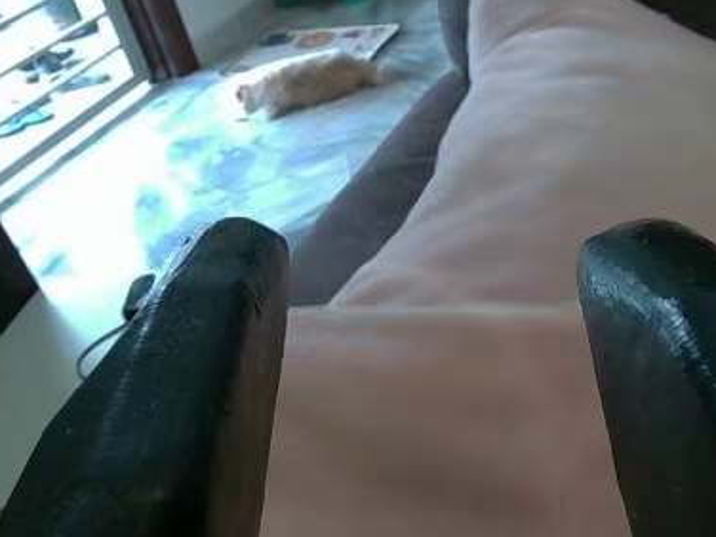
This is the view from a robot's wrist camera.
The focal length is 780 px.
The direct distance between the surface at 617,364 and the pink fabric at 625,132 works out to 7.7 in.
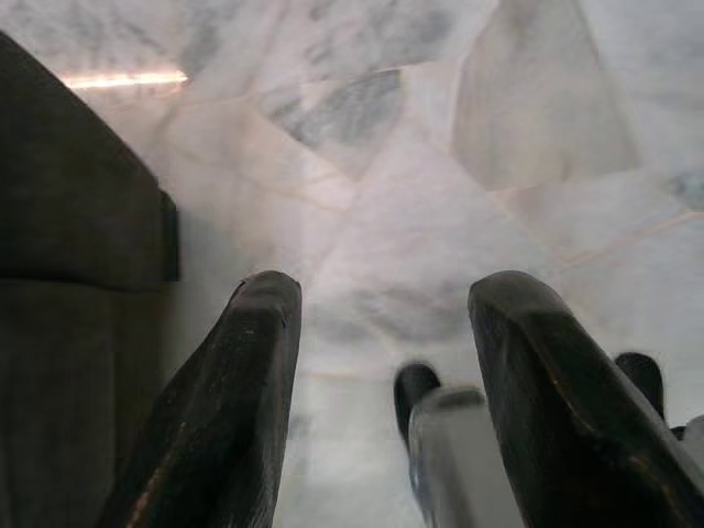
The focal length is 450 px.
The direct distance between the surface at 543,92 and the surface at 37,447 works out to 29.1 in.
